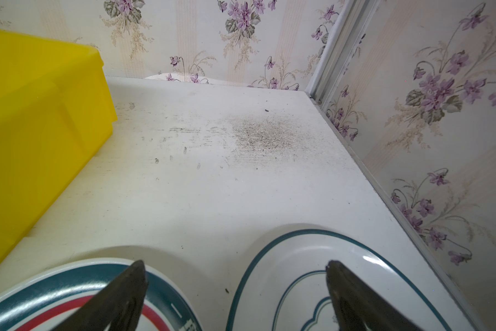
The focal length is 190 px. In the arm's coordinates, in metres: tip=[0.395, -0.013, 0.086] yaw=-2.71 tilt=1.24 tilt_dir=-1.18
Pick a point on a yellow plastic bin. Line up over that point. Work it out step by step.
Yellow plastic bin: pixel (41, 114)
Going straight down, the gripper lands at: (220, 303)
Offset right in the picture ~ -0.155 m
Offset up in the picture ~ 0.102 m
Picture right, in the arm's axes = (cos(yaw), sin(yaw)) = (cos(-2.71), sin(-2.71)) = (-0.908, -0.418)
Picture up, in the arm's axes = (-sin(yaw), cos(yaw)) = (0.418, -0.908)
Move = offset right * picture right + offset up * picture up = -0.155 * (-0.908, -0.418) + 0.102 * (0.418, -0.908) = (0.183, -0.028) m
Target = tip + move = (0.395, -0.013) + (0.183, -0.028) = (0.578, -0.041) m
Distance to move = sqrt(0.183**2 + (-0.028)**2) = 0.185 m
Lined up already (within 0.02 m)? 0.185 >= 0.02, so no
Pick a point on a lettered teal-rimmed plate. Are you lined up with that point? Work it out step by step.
Lettered teal-rimmed plate: pixel (282, 299)
Going straight down, the gripper lands at: (220, 303)
Offset right in the picture ~ 0.052 m
Offset up in the picture ~ 0.003 m
Picture right, in the arm's axes = (cos(yaw), sin(yaw)) = (cos(-2.71), sin(-2.71)) = (-0.908, -0.418)
Picture up, in the arm's axes = (-sin(yaw), cos(yaw)) = (0.418, -0.908)
Move = offset right * picture right + offset up * picture up = 0.052 * (-0.908, -0.418) + 0.003 * (0.418, -0.908) = (-0.046, -0.024) m
Target = tip + move = (0.395, -0.013) + (-0.046, -0.024) = (0.349, -0.037) m
Distance to move = sqrt((-0.046)**2 + (-0.024)**2) = 0.052 m
Lined up (within 0.02 m)? 0.052 >= 0.02, so no
